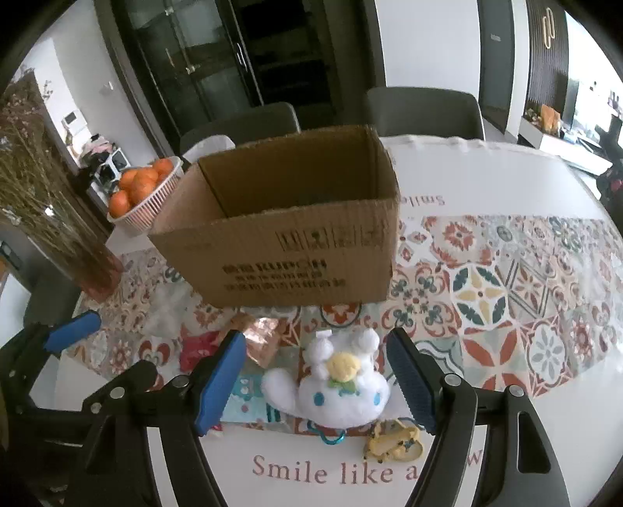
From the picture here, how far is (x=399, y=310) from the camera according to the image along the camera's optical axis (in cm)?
26.5

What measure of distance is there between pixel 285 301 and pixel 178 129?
1708 mm

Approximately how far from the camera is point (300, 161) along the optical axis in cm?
27.6

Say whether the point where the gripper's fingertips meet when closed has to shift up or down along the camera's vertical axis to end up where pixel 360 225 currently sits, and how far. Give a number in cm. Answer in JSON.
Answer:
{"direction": "up", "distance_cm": 6.8}

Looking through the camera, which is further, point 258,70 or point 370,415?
point 258,70

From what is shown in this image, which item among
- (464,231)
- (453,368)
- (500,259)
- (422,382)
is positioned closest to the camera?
(422,382)

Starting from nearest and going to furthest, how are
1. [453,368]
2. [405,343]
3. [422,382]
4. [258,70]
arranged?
[422,382]
[405,343]
[453,368]
[258,70]

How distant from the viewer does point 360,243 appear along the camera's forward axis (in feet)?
0.608

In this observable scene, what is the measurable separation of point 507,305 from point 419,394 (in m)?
0.261

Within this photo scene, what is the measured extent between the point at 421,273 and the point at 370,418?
0.189 metres

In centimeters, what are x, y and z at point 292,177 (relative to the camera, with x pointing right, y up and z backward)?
(-3.0, 11.8, -29.4)

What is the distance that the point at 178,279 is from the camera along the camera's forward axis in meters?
0.362

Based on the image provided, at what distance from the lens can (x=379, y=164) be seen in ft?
0.728

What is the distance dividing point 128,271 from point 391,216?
0.529 meters

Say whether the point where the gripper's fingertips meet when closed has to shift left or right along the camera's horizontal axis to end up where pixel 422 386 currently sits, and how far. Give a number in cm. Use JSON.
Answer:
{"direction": "right", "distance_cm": 3.8}

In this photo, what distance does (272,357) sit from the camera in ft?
0.791

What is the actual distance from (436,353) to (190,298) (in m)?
0.344

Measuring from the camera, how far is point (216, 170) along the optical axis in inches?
11.28

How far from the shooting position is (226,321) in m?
0.296

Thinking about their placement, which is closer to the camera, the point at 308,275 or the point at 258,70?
the point at 308,275

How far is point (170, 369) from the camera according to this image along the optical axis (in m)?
0.269

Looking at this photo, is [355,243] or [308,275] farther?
[308,275]

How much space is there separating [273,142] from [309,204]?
0.103 m

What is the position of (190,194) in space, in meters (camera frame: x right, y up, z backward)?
(-0.157, 0.094, -0.264)

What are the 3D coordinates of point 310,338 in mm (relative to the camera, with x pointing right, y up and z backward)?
(-6, -80, -267)

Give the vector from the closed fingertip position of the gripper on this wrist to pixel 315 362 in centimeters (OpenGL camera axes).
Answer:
(-0.1, -4.2, -6.1)

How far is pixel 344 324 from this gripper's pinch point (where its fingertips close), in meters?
0.146
